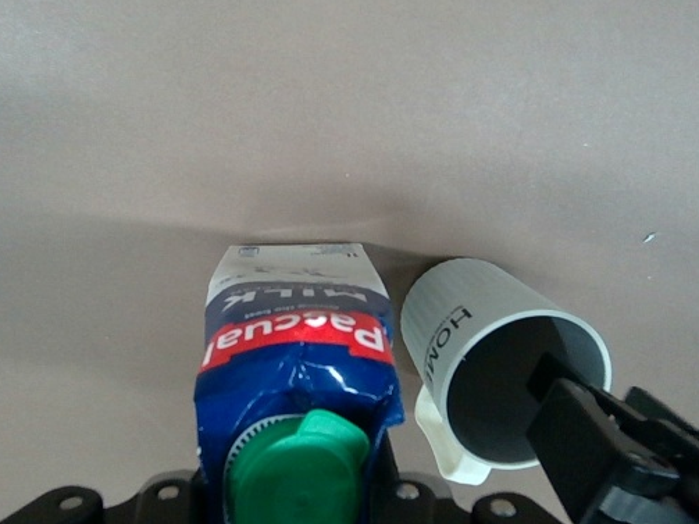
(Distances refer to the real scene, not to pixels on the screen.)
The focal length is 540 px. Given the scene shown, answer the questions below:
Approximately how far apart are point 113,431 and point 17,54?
0.716ft

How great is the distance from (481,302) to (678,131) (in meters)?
0.179

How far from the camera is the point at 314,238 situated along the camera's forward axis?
0.312 m

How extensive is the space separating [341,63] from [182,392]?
21.3 centimetres

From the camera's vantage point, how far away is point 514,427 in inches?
10.88

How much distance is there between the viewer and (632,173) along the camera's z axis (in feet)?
1.078

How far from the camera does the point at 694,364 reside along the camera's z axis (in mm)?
374

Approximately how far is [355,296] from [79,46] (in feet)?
0.683

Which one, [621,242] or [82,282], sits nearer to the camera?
[82,282]

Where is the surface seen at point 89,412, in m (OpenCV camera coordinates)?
(-0.158, 0.091, 0.322)

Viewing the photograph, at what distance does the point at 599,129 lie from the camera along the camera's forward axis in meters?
0.318

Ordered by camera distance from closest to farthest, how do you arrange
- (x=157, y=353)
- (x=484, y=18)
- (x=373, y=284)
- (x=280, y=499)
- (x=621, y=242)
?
(x=280, y=499)
(x=373, y=284)
(x=484, y=18)
(x=157, y=353)
(x=621, y=242)

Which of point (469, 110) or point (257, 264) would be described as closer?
point (257, 264)

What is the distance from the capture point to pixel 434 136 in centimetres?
30.6

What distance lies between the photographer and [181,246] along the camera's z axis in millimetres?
302

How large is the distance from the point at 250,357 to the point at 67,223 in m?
0.213

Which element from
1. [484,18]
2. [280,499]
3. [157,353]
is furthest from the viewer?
[157,353]

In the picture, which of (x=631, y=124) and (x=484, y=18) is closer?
(x=484, y=18)

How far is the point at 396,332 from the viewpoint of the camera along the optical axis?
1.097 ft

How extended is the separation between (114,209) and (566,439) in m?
0.248

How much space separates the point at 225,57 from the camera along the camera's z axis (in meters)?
0.279

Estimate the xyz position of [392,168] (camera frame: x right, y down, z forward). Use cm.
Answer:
(2.4, -5.3, 30.7)

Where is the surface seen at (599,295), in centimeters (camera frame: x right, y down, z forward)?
(16.1, 2.2, 34.8)
